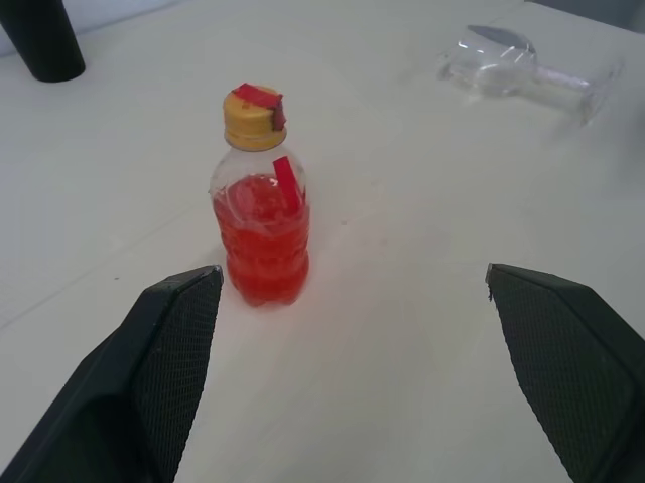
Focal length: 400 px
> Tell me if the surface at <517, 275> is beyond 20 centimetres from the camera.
no
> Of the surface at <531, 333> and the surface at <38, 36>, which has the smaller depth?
the surface at <531, 333>
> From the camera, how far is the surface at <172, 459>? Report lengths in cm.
6.9 centimetres
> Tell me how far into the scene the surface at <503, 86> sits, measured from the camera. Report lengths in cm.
47.1 centimetres
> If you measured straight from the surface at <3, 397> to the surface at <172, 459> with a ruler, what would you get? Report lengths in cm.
25.4 centimetres
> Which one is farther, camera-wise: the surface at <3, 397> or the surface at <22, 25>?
the surface at <22, 25>
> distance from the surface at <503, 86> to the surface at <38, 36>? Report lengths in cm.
53.4 centimetres
